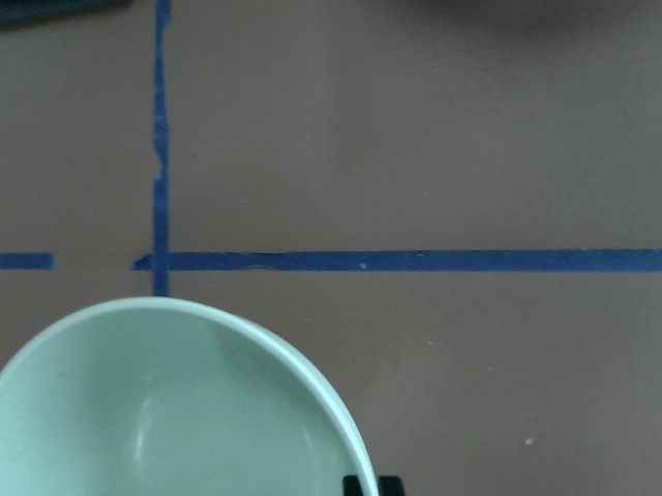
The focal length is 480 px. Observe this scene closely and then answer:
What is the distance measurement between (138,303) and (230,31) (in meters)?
0.158

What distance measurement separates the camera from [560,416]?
21.0 centimetres

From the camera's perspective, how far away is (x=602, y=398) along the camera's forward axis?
0.675ft

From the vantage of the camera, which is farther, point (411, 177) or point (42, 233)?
point (42, 233)

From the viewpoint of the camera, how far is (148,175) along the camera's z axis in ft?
0.874

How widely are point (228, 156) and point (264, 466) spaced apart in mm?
152

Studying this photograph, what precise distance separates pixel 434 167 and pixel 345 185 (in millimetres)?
44

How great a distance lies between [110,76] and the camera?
27.5 centimetres

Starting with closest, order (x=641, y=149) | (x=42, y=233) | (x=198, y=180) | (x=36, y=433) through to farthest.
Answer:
1. (x=36, y=433)
2. (x=641, y=149)
3. (x=198, y=180)
4. (x=42, y=233)

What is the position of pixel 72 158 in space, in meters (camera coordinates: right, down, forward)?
(-0.152, -0.052, 0.280)

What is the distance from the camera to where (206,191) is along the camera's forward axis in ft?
0.842

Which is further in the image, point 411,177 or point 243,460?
point 411,177

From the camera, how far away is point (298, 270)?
0.793ft

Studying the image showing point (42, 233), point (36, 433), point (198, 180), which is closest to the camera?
point (36, 433)

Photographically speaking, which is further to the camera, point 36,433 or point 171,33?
point 171,33

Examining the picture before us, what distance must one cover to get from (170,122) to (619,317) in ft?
0.793

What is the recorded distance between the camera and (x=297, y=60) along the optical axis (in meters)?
0.246

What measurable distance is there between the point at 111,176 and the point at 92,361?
0.128 metres

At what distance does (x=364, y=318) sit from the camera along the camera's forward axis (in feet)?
0.763

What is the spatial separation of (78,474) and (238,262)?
11.5 centimetres

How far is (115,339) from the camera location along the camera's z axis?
18.1 centimetres

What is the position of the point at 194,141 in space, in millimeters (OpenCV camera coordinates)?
(-74, -57, 259)

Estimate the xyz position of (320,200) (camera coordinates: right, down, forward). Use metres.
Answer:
(-0.006, -0.023, 0.240)
